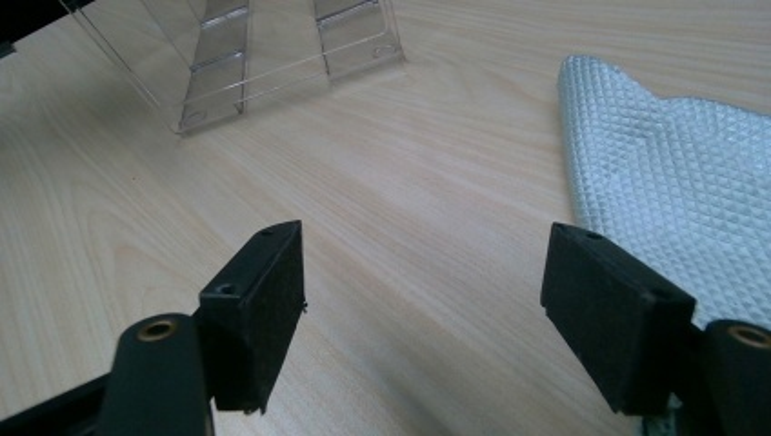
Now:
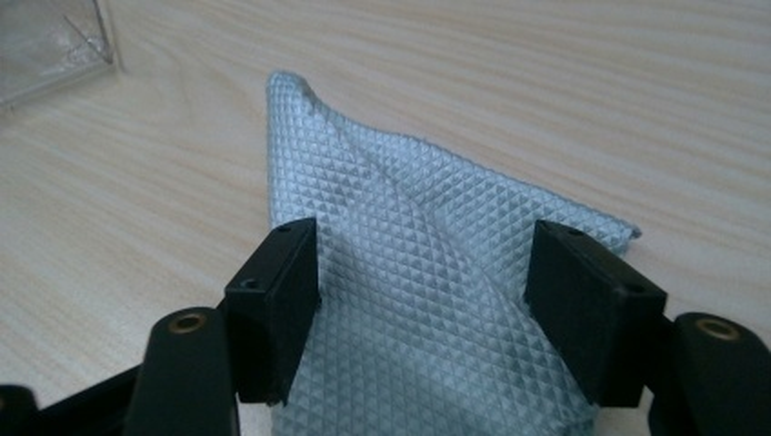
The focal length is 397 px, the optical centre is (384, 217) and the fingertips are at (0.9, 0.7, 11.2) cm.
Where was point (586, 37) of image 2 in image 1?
out of view
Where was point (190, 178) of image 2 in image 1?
[480, 136]
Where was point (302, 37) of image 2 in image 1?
[556, 47]
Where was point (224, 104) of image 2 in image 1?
[498, 90]
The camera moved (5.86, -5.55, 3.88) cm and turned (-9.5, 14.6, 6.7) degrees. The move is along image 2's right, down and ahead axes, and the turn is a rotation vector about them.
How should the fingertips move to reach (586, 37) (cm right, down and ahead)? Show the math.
Same point in image 1: out of view, so can't triangulate
Depth by eye ≈ 14.9 cm
Right of the camera = (x − centre x) × depth ÷ focal length = (586 − 384) × 14.9 ÷ 397 = 7.6 cm
Down from the camera = (y − centre y) × depth ÷ focal length = (37 − 217) × 14.9 ÷ 397 = -6.8 cm
From the fingertips = (right, down, depth) − fingertips = (7.6, -6.8, 14.9) − (0.9, 0.7, 11.2) = (6.7, -7.5, 3.7) cm
Between the fingers? no
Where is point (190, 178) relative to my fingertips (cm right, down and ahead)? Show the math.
Same point in image 1: (480, 136)
Lens distortion: small
With the camera's turn undone = (480, 136) rotated by (9.5, -14.6, -6.7) degrees = (365, 62)
Shift in x = 365 − 190 = 175 px
Pixels from centre = 365 − 384 = -19 px
Depth = (focal length × move right − pixels from centre × move ahead) ÷ shift = (397 × 5.86 − (-19) × 3.88) ÷ 175 = (2326.42 − (-73.72)) ÷ 175 = 2400.14 ÷ 175 = 13.7 cm
Right of the camera = (x − centre x) × depth ÷ focal length = (190 − 384) × 13.7 ÷ 397 = -6.7 cm
Down from the camera = (y − centre y) × depth ÷ focal length = (178 − 217) × 13.7 ÷ 397 = -1.3 cm
From the fingertips = (right, down, depth) − fingertips = (-6.7, -1.3, 13.7) − (0.9, 0.7, 11.2) = (-7.6, -2.0, 2.5) cm
Between the fingers? no
